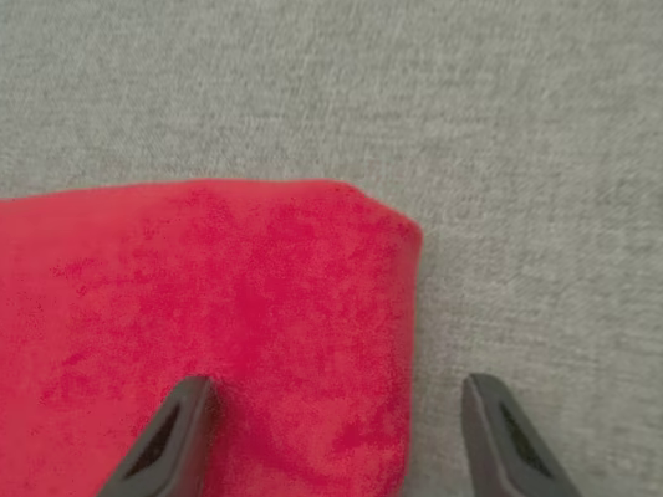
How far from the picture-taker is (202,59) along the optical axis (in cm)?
15.9

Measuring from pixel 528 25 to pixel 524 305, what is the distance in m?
0.06

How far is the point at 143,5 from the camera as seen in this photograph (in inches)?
7.02

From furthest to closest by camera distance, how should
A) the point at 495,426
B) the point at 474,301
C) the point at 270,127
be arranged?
the point at 270,127 > the point at 474,301 > the point at 495,426

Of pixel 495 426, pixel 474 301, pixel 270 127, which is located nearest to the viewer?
pixel 495 426

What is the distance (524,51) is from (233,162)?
2.53 inches

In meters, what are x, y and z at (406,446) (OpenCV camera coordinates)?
(0.013, 0.033, 0.100)

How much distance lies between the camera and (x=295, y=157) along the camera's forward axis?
0.443 feet

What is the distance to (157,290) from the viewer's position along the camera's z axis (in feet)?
0.40

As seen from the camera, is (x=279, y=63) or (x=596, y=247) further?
(x=279, y=63)

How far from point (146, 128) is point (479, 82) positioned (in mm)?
80

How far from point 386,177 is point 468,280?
1.11 inches

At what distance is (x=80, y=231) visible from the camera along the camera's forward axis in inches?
5.09

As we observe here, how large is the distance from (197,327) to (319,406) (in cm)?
3.0

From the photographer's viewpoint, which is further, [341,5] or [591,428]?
[341,5]

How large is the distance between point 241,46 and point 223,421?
0.09 m

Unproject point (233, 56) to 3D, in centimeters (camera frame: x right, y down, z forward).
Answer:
(-2.4, -4.6, 15.6)

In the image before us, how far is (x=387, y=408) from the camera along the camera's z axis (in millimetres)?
100

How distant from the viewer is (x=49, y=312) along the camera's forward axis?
0.13 meters

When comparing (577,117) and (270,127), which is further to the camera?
(270,127)

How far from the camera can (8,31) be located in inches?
7.84

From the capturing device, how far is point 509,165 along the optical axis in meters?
0.12

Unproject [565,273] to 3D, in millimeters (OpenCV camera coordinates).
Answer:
(40, 4, 105)
